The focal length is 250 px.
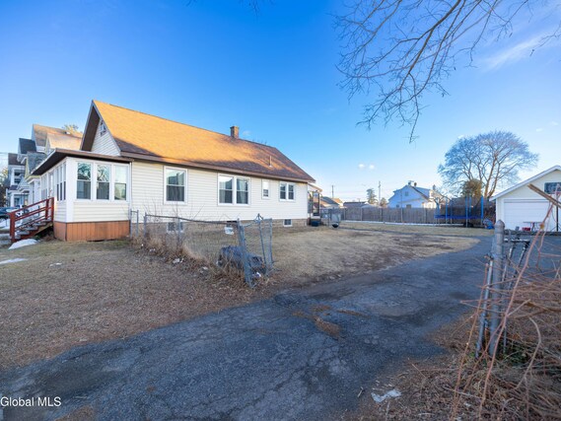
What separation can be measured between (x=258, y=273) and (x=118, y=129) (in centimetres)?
998

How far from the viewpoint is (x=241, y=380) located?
91.9 inches

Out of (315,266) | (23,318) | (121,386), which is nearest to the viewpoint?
(121,386)

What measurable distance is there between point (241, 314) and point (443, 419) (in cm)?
268

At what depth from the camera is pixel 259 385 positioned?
2.26 meters

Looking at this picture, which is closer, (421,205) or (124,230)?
(124,230)

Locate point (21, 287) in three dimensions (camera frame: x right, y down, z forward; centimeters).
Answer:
(-497, 147, 475)

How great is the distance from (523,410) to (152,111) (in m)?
17.8

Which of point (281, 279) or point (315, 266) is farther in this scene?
point (315, 266)

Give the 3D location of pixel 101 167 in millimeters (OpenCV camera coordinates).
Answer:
(-7233, -1744, 10044)

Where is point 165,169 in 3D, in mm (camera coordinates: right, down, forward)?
(-5316, -1901, 11526)

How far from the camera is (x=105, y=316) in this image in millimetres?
3659

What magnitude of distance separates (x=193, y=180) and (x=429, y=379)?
39.2ft

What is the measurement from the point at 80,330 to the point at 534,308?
4597 millimetres

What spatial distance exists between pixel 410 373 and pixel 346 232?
13960 millimetres

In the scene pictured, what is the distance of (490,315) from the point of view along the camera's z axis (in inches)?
94.1

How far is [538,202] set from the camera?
1597 cm

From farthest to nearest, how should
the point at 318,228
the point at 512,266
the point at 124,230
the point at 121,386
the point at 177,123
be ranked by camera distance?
the point at 318,228, the point at 177,123, the point at 124,230, the point at 121,386, the point at 512,266

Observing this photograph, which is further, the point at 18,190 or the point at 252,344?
the point at 18,190

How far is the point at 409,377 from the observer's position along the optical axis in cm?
235

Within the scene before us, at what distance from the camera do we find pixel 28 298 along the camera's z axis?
14.0 feet

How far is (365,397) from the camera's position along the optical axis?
2119 millimetres

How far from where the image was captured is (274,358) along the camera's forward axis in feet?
8.73
